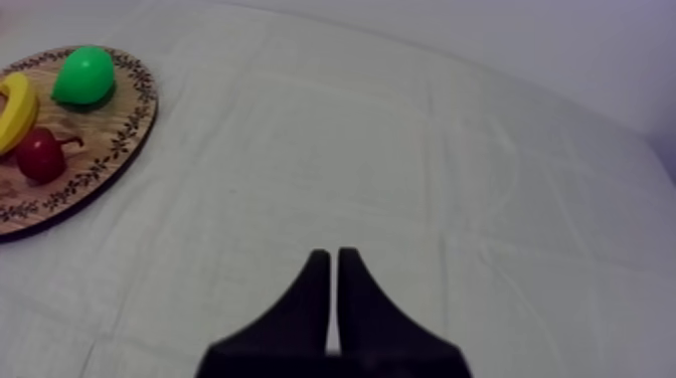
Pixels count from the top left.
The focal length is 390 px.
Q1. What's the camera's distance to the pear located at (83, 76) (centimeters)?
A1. 33.7cm

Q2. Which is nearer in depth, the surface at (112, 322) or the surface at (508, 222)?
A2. the surface at (112, 322)

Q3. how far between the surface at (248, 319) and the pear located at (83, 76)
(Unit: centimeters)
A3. 31.2cm

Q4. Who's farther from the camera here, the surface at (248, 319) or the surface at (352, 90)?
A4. the surface at (352, 90)

